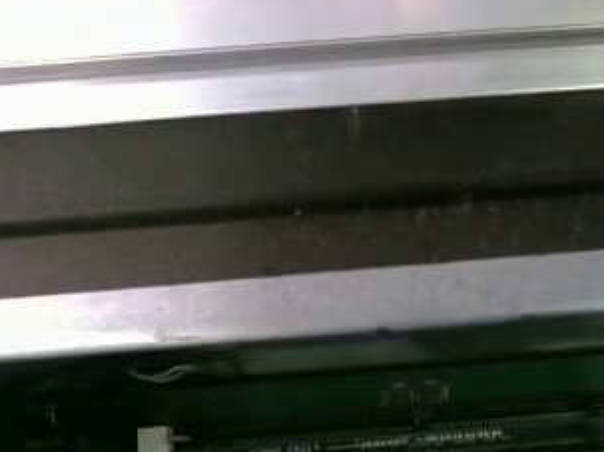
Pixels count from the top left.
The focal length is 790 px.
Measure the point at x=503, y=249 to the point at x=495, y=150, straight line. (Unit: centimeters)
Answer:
0.8 centimeters
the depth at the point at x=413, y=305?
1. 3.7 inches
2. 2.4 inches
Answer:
2.
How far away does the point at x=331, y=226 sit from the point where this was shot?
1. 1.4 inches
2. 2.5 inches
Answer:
2.
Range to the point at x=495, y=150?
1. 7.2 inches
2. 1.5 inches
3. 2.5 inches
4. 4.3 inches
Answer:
3.
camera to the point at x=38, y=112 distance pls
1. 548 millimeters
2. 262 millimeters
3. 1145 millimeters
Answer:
2.
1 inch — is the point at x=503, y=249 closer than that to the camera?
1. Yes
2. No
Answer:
2.
